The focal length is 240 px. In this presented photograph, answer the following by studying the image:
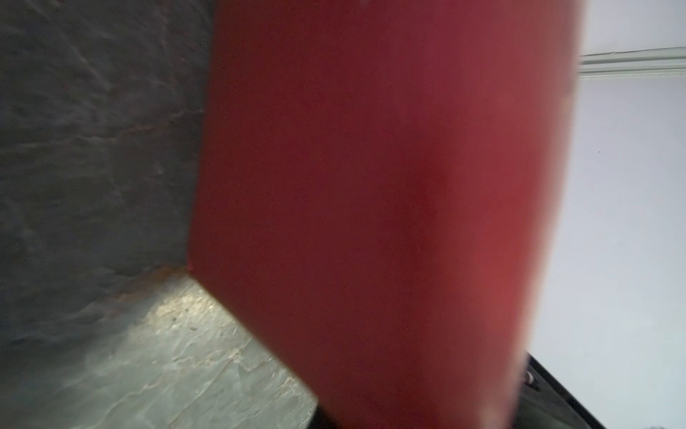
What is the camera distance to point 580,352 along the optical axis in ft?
1.802

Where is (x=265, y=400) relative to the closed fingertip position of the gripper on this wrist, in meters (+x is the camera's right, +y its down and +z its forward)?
(-0.047, 0.053, 0.047)

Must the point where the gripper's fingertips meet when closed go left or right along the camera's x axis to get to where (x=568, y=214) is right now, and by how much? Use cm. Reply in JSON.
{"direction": "right", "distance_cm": 52.4}

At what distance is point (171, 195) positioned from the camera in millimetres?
80

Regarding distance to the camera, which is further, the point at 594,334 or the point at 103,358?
the point at 594,334

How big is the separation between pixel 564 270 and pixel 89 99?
0.785 metres

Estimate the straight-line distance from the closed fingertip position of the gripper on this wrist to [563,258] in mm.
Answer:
702

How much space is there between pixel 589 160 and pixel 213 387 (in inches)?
31.08

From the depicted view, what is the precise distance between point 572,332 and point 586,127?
0.447 meters

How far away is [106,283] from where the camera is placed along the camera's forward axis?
73 mm

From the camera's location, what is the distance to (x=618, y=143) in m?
0.538

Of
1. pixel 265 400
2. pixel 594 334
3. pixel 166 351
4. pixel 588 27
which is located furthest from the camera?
pixel 594 334

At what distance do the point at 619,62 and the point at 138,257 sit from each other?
876mm

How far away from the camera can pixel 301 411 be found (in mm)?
174

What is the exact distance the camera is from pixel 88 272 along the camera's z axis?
0.227 ft

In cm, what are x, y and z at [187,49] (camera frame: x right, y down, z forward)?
(-4.9, -4.7, 7.4)

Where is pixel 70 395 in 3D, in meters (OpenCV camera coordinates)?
(-0.083, 0.052, 0.073)

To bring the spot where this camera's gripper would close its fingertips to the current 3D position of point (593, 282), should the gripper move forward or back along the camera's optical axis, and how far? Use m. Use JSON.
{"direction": "forward", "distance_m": 0.450}

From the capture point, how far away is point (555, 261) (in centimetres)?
57.7

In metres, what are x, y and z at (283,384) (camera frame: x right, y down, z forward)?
(-0.040, 0.101, 0.150)

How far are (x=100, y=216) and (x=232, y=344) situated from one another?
0.075 metres

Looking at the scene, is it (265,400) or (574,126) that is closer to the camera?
(265,400)

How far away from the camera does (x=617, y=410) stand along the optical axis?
0.515 meters

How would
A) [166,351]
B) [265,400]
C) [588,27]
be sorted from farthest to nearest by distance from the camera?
[588,27] → [265,400] → [166,351]

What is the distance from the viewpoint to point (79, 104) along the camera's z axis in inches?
2.38

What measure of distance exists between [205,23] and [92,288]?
82 mm

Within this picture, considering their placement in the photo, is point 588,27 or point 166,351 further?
point 588,27
